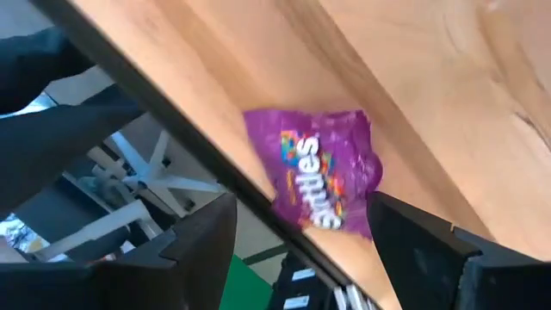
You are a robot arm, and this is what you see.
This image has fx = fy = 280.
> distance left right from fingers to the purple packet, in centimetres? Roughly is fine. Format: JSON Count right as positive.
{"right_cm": 1}
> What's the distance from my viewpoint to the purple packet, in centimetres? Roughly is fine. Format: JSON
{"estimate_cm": 14}
